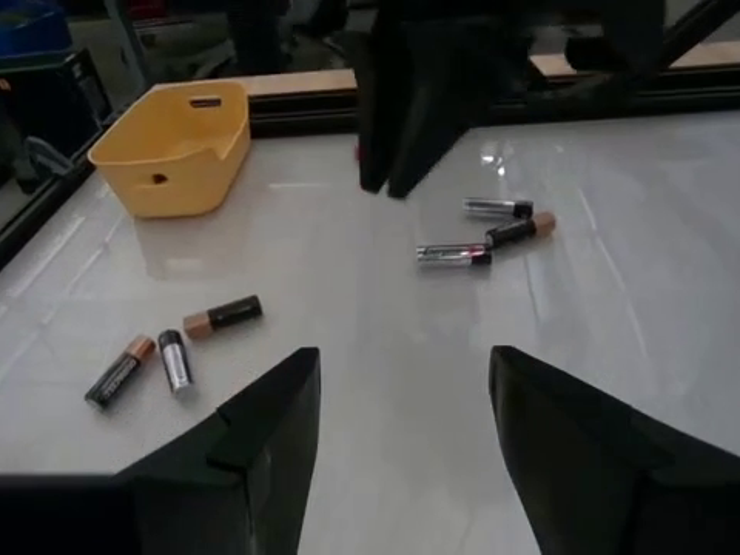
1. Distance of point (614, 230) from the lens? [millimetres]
351 millimetres
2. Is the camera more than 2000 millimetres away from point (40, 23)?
yes
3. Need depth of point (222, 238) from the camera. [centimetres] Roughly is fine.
39 centimetres
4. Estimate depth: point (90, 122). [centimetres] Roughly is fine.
205 centimetres
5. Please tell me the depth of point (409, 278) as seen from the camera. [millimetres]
335 millimetres
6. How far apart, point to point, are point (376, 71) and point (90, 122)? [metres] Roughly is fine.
2.23 metres
